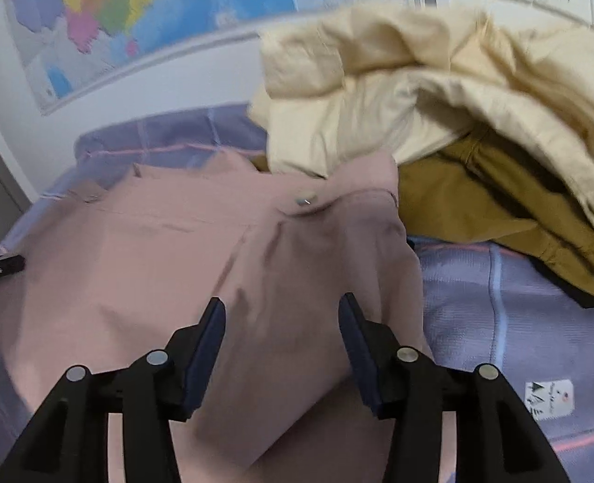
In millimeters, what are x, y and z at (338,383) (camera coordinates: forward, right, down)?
(115, 19, 62)

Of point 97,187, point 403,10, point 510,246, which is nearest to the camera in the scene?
point 403,10

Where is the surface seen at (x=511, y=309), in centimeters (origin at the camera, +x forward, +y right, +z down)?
(15.2, 14.7, 4.8)

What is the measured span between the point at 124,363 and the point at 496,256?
261 millimetres

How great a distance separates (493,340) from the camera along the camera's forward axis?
0.472ft

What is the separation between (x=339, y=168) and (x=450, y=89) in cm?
9.5

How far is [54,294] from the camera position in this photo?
0.17 metres

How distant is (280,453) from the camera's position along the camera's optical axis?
0.10 m

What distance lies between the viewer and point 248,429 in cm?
10.5

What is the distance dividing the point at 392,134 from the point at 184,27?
355mm

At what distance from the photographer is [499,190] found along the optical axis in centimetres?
16.0

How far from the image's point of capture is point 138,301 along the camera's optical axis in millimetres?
168

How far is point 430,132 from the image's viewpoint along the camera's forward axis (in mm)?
177

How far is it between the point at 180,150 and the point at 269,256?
31.6 centimetres

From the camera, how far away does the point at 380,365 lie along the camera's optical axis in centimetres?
7.6

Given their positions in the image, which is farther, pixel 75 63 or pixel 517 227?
pixel 75 63

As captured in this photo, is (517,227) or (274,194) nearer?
(517,227)

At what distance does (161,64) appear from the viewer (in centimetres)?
36.5

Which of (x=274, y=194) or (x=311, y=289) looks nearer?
(x=311, y=289)

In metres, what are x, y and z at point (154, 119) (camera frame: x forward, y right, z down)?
(0.434, -0.253, -0.217)

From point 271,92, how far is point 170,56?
0.28 m

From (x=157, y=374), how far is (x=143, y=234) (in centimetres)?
17.4

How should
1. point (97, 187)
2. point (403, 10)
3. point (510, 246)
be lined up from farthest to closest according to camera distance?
point (97, 187) > point (510, 246) > point (403, 10)
